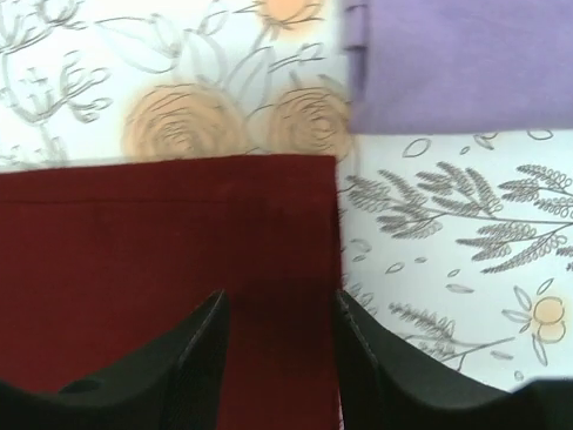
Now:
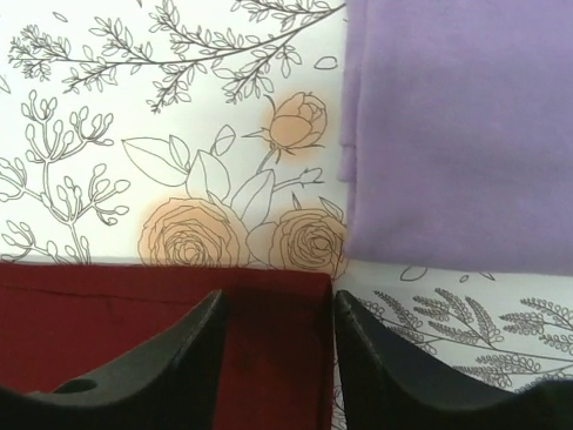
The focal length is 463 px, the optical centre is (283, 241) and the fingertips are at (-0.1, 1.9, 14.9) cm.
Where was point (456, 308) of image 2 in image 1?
[457, 181]
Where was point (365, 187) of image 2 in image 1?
[374, 54]
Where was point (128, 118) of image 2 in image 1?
out of view
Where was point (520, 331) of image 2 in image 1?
[517, 199]
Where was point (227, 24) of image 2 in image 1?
out of view
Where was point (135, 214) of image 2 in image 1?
[117, 107]
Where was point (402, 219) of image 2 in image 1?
[410, 85]
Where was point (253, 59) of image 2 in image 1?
out of view
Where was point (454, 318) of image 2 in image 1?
[457, 192]
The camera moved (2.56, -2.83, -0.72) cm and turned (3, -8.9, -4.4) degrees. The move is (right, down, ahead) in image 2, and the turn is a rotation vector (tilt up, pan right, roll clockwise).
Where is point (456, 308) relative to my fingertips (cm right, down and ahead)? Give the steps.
Same point in image 1: (457, 181)
Lens distortion: small
With the camera's turn undone = (457, 181) rotated by (-3, 8.9, 4.4) degrees = (547, 219)
Disparity in x = 547 − 456 = 91 px
Pixels from centre = 547 − 283 = 264 px
Depth = (focal length × move right − pixels from centre × move ahead) / disparity = (463 × 2.56 − 264 × (-0.72)) / 91 = (1185.28 − (-190.08)) / 91 = 1375.36 / 91 = 15.1 cm
Right of the camera = (x − centre x) × depth / focal length = (456 − 283) × 15.1 / 463 = 5.6 cm
Down from the camera = (y − centre y) × depth / focal length = (308 − 241) × 15.1 / 463 = 2.2 cm
From the fingertips = (right, down, depth) − fingertips = (5.6, 2.2, 15.1) − (-0.1, 1.9, 14.9) = (5.7, 0.3, 0.2) cm
Between the fingers? no
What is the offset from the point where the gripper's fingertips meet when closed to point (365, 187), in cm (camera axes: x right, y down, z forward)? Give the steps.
Same point in image 1: (374, 54)
Lens distortion: small
With the camera's turn undone = (374, 54) rotated by (-3, 8.9, 4.4) degrees = (463, 84)
Disparity in y = 84 − 187 = -103 px
Pixels from centre = 84 − 241 = -157 px
Depth = (focal length × move down − pixels from centre × move ahead) / disparity = (463 × (-2.83) − (-157) × (-0.72)) / (-103) = (-1310.29 − 113.04) / (-103) = -1423.33 / (-103) = 13.8 cm
Right of the camera = (x − centre x) × depth / focal length = (365 − 283) × 13.8 / 463 = 2.4 cm
Down from the camera = (y − centre y) × depth / focal length = (187 − 241) × 13.8 / 463 = -1.6 cm
From the fingertips = (right, down, depth) − fingertips = (2.4, -1.6, 13.8) − (-0.1, 1.9, 14.9) = (2.5, -3.5, -1.1) cm
Between the fingers? no
